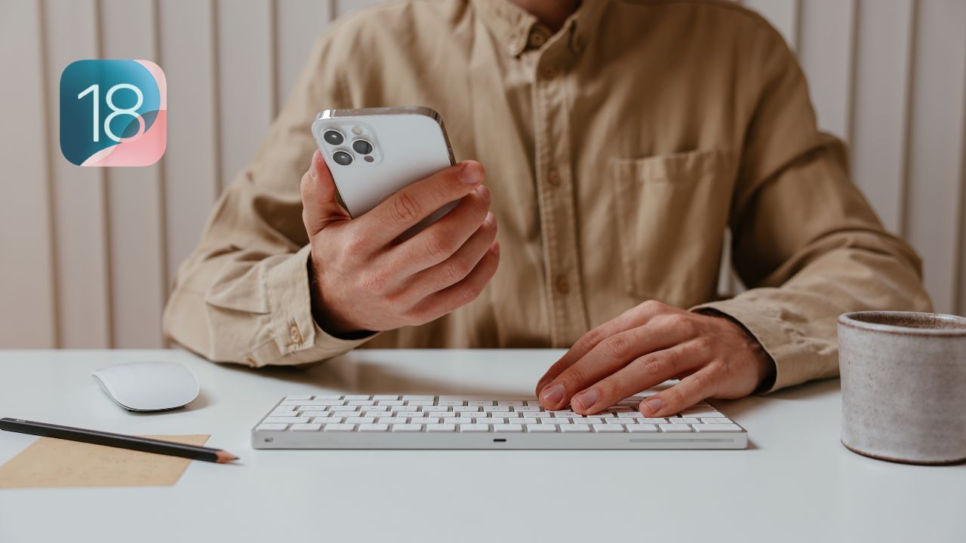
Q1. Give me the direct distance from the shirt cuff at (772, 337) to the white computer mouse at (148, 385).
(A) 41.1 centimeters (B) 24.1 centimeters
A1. A

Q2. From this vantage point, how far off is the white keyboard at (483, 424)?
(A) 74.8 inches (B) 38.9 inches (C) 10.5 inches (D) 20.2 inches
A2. D

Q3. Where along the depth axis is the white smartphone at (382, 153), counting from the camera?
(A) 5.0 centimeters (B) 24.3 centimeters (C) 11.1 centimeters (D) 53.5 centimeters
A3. D

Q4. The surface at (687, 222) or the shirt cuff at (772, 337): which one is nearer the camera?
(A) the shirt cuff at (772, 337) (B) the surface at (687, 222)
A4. A

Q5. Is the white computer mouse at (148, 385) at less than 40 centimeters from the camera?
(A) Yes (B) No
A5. B

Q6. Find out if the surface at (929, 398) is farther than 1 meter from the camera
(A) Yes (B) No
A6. B

